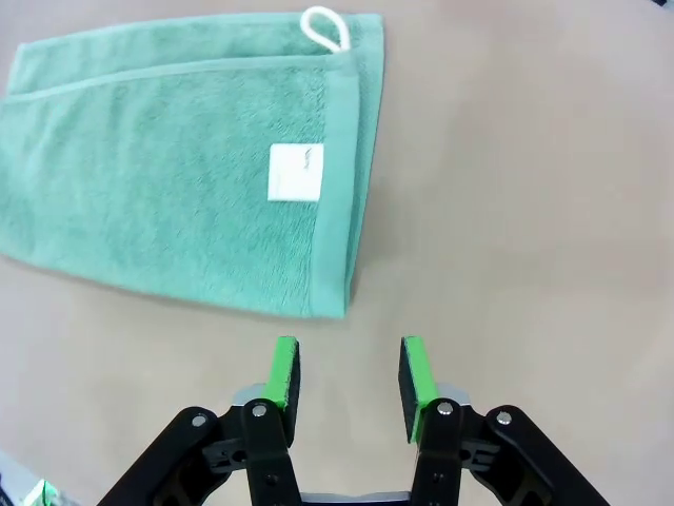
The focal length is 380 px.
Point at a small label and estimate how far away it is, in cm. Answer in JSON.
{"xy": [296, 163], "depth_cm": 22.0}
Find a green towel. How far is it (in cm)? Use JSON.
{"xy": [141, 129], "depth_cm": 22.8}
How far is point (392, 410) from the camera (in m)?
0.242
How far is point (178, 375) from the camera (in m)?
0.257
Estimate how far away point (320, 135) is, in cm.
21.5
